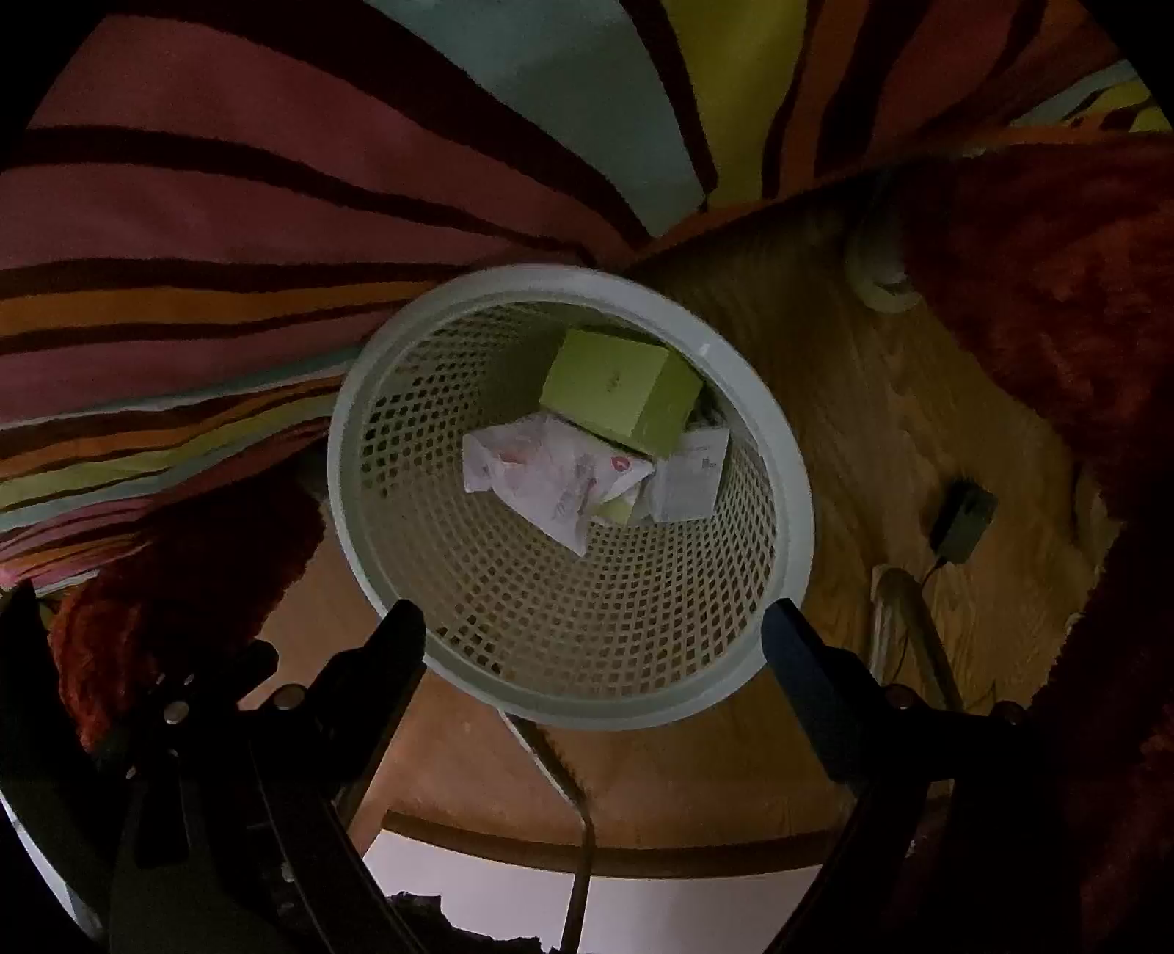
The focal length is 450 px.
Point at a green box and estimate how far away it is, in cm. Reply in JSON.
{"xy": [633, 392], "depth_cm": 24.4}
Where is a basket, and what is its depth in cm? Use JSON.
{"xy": [642, 630], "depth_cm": 28.4}
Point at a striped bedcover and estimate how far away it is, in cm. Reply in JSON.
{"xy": [601, 144], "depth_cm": 9.8}
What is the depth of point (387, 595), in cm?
25.0
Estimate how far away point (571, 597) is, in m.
0.33
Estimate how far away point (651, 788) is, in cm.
60.2
